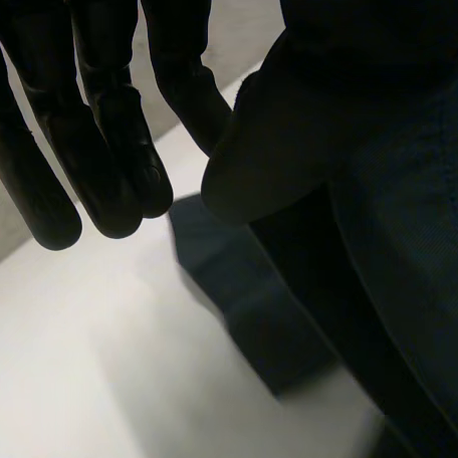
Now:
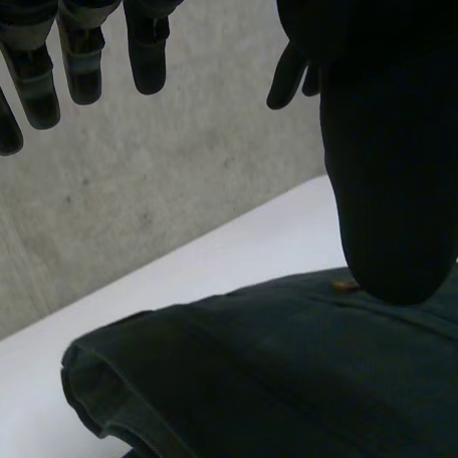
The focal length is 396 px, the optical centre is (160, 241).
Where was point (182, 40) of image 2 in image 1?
out of view
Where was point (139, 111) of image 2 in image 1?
out of view
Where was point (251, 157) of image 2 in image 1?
out of view
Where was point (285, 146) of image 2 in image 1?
out of view
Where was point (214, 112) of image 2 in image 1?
out of view
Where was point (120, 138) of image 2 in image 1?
out of view
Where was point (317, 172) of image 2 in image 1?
out of view
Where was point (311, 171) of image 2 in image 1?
out of view
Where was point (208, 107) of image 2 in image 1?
out of view
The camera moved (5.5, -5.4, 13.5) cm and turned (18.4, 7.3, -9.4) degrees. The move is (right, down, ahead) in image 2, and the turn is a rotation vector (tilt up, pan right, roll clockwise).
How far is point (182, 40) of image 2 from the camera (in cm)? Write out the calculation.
In image 1: out of view, so can't triangulate
Depth by eye ≈ 69.0 cm
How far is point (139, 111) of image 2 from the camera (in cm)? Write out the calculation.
In image 1: out of view, so can't triangulate
Depth by eye ≈ 66.0 cm
